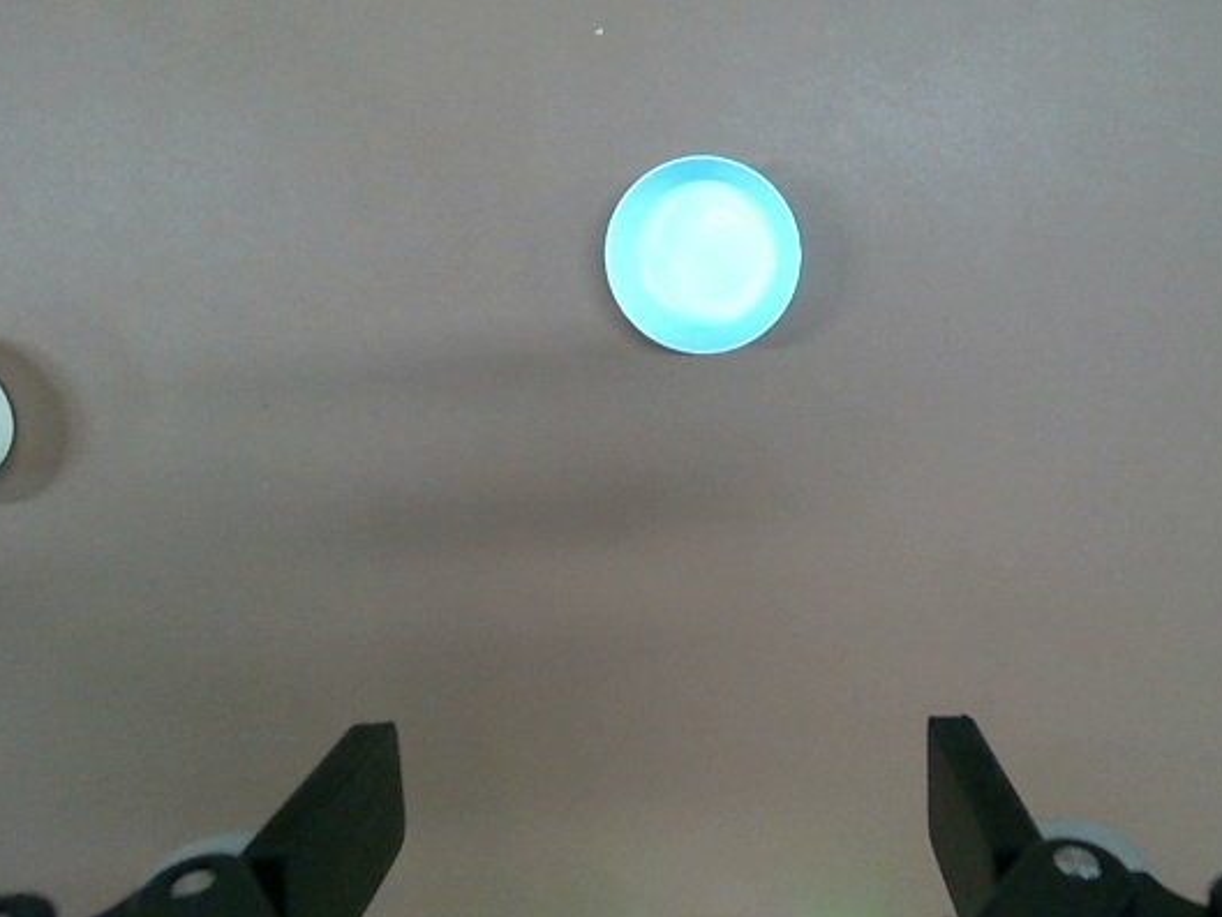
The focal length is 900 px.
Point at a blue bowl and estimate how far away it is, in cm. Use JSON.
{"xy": [703, 255], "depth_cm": 58.6}
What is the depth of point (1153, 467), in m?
0.602
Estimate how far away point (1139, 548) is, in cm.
61.5
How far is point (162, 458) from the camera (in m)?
0.637
